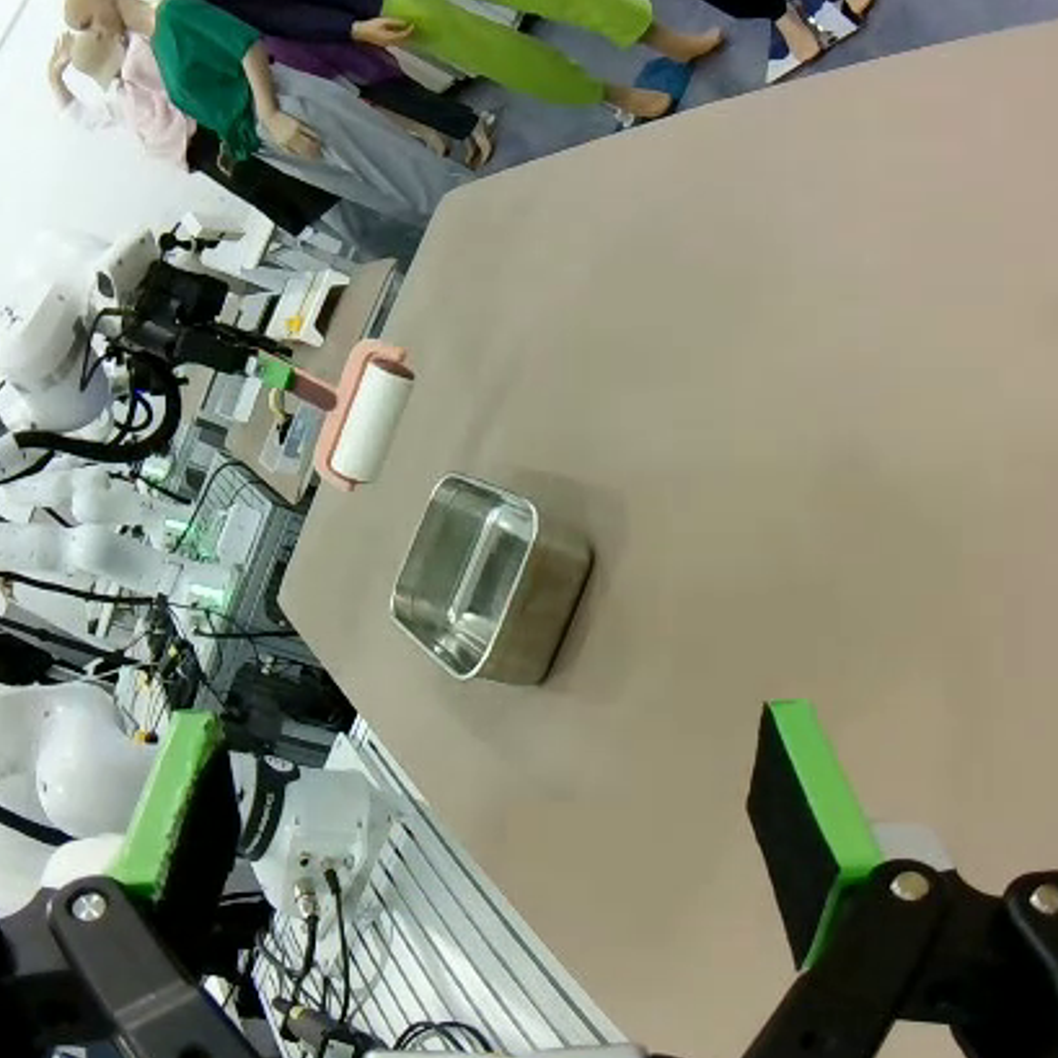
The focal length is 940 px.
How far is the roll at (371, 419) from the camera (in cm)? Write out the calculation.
Physical size ≈ 10.2 cm
Edges: (350, 476), (393, 365)
Apparent size = √((393 − 350)² + (476 − 365)²) = 119 px
Depth = focal length × physical size ÷ apparent size = 940 × 10.2 ÷ 119 = 80.6 cm
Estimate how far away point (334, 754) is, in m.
1.199
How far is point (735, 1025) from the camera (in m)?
0.379
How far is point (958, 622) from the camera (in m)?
0.370
